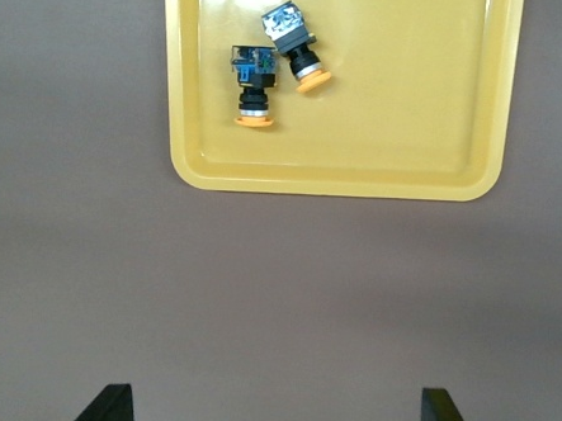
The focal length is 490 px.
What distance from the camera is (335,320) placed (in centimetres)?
56.2

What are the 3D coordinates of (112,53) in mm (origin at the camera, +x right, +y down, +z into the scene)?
(-173, -161, 519)

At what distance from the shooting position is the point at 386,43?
486 mm

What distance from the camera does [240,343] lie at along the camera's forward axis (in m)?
0.582

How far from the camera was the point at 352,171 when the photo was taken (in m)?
0.520

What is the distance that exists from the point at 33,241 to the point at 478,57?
0.525m

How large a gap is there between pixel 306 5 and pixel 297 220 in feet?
0.719

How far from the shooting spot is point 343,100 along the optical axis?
50.4 centimetres

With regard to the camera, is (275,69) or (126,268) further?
(126,268)

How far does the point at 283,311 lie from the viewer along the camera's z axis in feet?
1.857

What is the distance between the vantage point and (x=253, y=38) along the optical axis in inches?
19.68

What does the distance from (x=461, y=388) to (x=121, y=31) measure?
548mm

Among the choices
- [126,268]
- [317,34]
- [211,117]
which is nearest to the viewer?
[317,34]

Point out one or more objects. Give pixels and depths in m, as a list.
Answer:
- yellow tray [412,66]: 0.488 m

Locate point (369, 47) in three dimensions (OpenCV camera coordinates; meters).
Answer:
(0.089, -0.163, 0.489)

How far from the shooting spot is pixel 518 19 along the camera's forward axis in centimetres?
44.8

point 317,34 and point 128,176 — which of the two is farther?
point 128,176

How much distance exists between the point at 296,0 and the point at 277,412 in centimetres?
47.1
